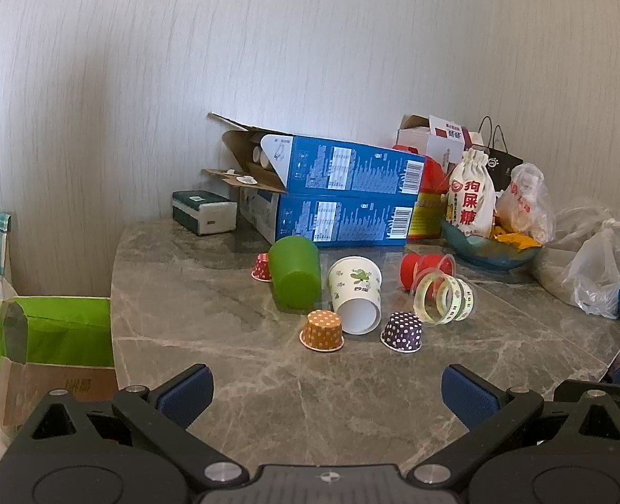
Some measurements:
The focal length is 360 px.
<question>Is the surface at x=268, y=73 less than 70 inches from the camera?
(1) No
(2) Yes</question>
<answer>2</answer>
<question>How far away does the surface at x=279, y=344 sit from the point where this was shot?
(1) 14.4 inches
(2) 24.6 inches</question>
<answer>1</answer>
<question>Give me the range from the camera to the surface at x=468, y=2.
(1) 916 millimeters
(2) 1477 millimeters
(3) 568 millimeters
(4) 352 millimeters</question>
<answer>1</answer>
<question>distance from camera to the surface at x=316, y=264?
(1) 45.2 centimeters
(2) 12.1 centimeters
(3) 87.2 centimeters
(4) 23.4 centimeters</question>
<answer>1</answer>
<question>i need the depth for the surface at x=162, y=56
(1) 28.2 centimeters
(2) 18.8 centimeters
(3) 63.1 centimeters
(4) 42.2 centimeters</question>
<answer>3</answer>
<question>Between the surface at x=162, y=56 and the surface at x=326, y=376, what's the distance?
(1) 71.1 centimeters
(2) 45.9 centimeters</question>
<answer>1</answer>
